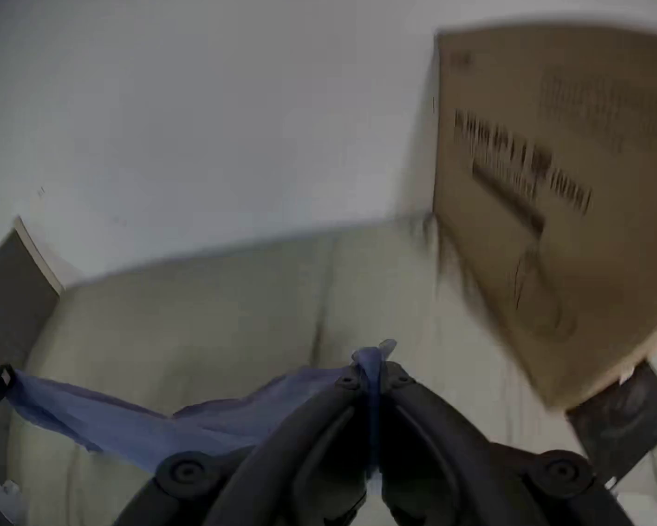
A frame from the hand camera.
need distance the spot at pixel 338,231 to the spot at pixel 437,129
Measure in millimeters. 352 mm
What is the distance between the camera and the spot at pixel 490,402 in millimeters? 288 mm
The spot at pixel 246,54 or the spot at pixel 338,231: which one is farther away from the camera? the spot at pixel 338,231
Estimate the true distance between the spot at pixel 432,424 and the spot at pixel 268,119. Measure in millimeters. 608 mm
